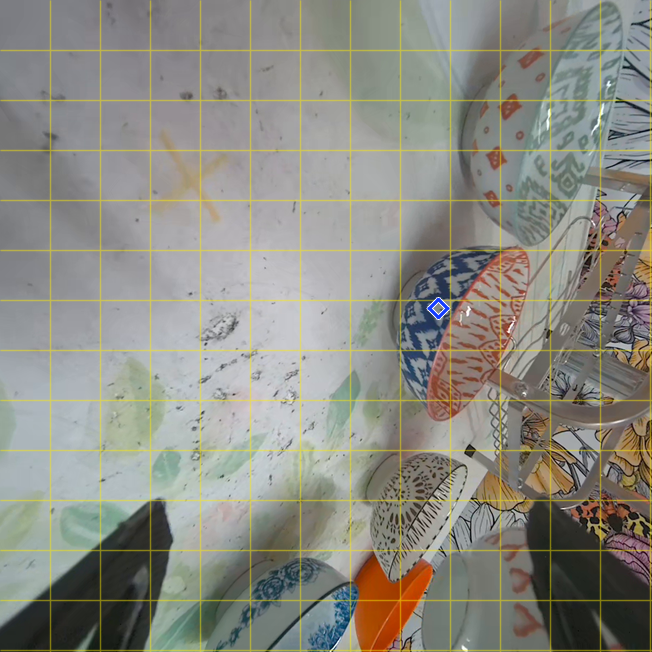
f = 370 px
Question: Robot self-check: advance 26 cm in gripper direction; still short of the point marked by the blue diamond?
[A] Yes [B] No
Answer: [B] No

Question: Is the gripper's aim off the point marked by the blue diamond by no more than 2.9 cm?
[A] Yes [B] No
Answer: [B] No

